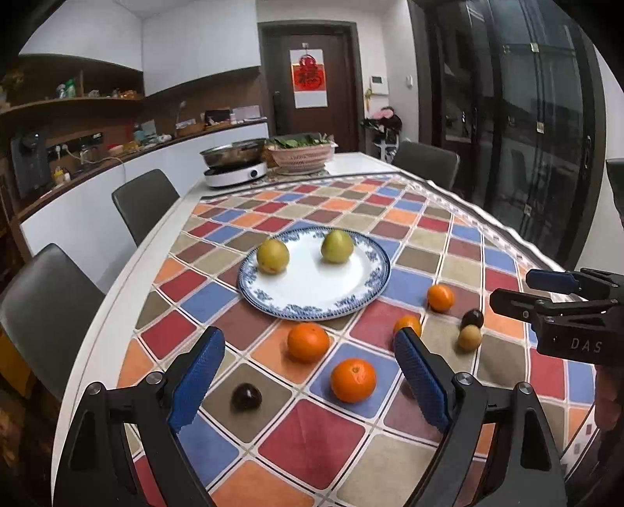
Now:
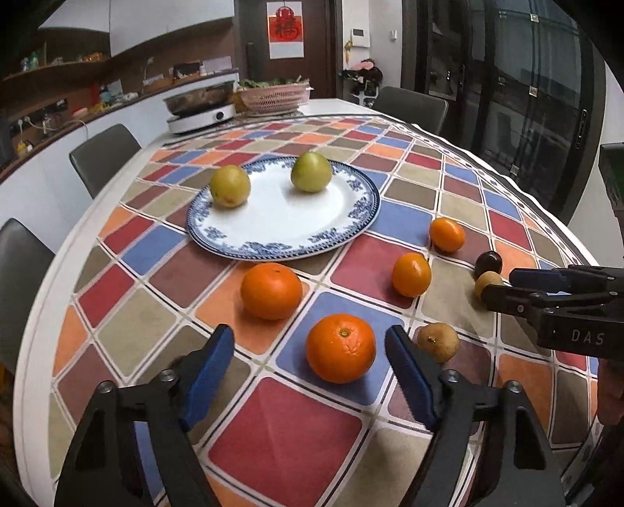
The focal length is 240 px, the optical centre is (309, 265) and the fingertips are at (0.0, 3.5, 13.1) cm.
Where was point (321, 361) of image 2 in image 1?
[339, 387]
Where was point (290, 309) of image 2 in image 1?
[320, 354]
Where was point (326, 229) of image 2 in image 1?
[348, 295]
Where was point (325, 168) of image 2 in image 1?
[348, 244]
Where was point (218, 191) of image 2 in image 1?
[264, 261]
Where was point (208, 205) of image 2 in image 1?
[254, 270]
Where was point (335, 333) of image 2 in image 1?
[349, 370]
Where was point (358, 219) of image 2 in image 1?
[372, 288]
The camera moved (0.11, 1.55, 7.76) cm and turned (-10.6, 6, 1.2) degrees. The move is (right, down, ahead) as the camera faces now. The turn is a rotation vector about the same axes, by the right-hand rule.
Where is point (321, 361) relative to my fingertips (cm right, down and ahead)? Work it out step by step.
In image 1: (339, 387)
Lens distortion: too large to triangulate
Depth ≈ 11.6 cm
Right of the camera ≈ 0.6 cm
Down from the camera ≈ 4.9 cm
Offset = (right, down, depth) - fingertips = (0.6, 4.9, 11.6) - (0.0, 3.5, 13.1) = (0.6, 1.4, -1.5) cm
If I closed now, would that point be between the fingertips? maybe
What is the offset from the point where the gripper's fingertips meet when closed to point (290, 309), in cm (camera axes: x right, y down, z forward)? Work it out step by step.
In image 1: (320, 354)
Lens distortion: small
Corrected for the turn = (320, 354) rotated by (10.6, -6, -1.2) degrees = (296, 306)
Disparity in x = 296 - 290 = 6 px, too small to triangulate
Depth ≈ 15.1 cm
Right of the camera = (x - centre x) × depth / focal length = (290 - 309) × 15.1 / 240 = -1.2 cm
Down from the camera = (y - centre y) × depth / focal length = (309 - 265) × 15.1 / 240 = 2.8 cm
Offset = (right, down, depth) - fingertips = (-1.2, 2.8, 15.1) - (0.0, 3.5, 13.1) = (-1.2, -0.7, 2.0) cm
If I closed now, would that point be between the fingertips? no
